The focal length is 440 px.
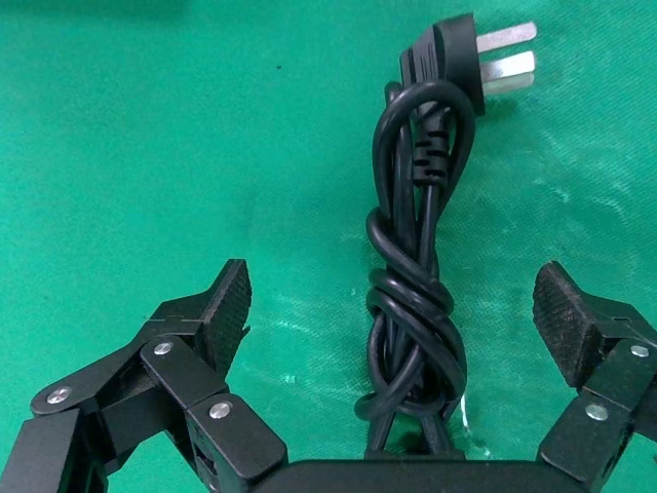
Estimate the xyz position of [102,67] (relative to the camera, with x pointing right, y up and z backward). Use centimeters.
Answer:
(-11.8, 9.5, -24.4)

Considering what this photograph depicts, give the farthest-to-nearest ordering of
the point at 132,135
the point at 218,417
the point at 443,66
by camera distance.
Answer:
the point at 132,135
the point at 443,66
the point at 218,417

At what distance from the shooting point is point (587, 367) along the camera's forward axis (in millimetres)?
117

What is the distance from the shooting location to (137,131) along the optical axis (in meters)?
0.241

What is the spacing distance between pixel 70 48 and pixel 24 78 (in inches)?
1.26

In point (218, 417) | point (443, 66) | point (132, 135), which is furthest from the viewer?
point (132, 135)

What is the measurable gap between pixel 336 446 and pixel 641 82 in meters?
0.221

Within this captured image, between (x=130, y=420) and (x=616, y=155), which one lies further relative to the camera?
(x=616, y=155)

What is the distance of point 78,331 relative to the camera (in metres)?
0.257

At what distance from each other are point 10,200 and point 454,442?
271 millimetres

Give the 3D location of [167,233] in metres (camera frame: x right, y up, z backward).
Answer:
(-0.084, 0.007, -0.240)

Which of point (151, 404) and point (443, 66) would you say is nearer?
point (151, 404)

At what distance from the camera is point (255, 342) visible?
232 mm

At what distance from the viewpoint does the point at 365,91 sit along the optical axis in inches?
8.38

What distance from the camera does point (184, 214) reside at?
0.779 feet

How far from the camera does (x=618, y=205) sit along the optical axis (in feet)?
0.630

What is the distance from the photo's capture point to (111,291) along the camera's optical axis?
0.822 ft

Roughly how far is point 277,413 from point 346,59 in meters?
0.181

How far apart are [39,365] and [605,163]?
31.3cm

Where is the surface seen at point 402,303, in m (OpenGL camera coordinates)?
(0.031, -0.023, -0.179)

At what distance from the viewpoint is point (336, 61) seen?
215 millimetres

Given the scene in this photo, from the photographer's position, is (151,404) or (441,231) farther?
(441,231)

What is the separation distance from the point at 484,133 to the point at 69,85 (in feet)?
0.718
